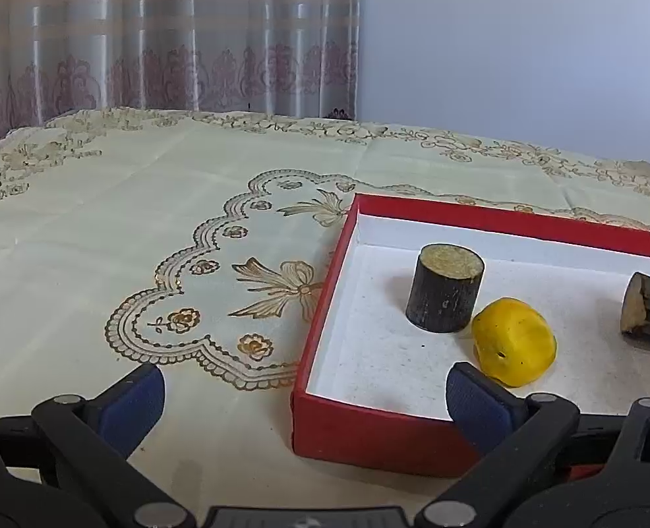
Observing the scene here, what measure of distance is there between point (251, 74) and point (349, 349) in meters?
1.06

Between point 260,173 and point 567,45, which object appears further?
point 567,45

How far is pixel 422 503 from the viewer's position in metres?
0.16

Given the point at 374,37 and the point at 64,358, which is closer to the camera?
the point at 64,358

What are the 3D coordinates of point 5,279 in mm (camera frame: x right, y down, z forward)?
(-204, 11, 269)

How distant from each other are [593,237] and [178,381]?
10.93 inches

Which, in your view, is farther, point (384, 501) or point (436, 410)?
point (436, 410)

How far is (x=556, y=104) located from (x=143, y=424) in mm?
1266

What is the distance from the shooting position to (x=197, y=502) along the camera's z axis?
0.513 ft

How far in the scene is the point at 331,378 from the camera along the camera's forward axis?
218mm

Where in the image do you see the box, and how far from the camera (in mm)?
(409,442), 161 mm

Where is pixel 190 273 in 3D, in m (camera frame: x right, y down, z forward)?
(-0.082, 0.006, 0.293)

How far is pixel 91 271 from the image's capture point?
0.937ft

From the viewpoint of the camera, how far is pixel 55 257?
297 mm

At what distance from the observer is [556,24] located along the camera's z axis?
102.7cm

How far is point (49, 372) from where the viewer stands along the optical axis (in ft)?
0.67

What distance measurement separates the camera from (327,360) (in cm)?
22.8

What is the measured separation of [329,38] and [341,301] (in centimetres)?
119.9
